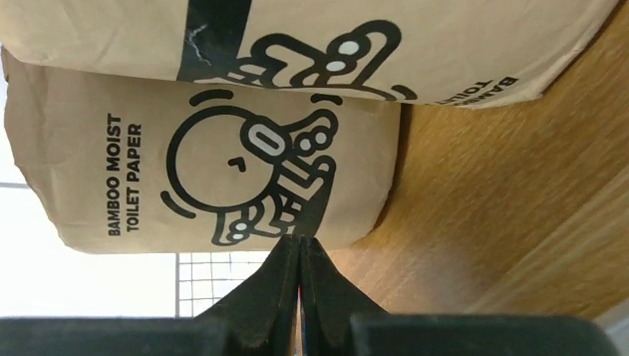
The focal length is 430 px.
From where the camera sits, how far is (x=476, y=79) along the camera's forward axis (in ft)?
0.307

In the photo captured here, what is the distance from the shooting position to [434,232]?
0.141 meters

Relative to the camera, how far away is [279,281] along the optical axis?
9.7 centimetres

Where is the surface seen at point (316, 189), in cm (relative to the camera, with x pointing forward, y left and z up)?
(14.4, -0.1, -0.4)

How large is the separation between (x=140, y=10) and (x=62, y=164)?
2.92 inches

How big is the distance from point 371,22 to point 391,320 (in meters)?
0.056

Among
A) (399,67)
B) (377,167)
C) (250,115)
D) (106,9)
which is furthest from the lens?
(377,167)

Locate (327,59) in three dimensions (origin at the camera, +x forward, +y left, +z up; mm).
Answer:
(82, -2, 22)

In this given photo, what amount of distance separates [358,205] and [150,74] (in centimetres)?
9.0

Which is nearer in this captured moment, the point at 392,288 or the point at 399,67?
the point at 399,67

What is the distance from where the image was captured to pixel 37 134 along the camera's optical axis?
0.118 metres

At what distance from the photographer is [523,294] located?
106mm

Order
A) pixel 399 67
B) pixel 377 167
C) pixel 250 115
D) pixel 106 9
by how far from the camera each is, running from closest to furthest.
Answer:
pixel 106 9
pixel 399 67
pixel 250 115
pixel 377 167

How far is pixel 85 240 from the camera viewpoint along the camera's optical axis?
0.449ft

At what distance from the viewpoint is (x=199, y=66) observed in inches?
3.22

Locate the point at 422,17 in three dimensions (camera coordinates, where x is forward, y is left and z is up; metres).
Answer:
(0.075, -0.019, 0.028)

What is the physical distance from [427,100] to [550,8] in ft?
0.109

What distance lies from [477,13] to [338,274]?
2.47 inches

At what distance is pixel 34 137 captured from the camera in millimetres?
119

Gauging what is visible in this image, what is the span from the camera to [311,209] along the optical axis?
0.484 ft

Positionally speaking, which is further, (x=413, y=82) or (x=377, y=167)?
(x=377, y=167)

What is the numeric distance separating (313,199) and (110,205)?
0.064m

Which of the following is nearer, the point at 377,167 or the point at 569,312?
the point at 569,312
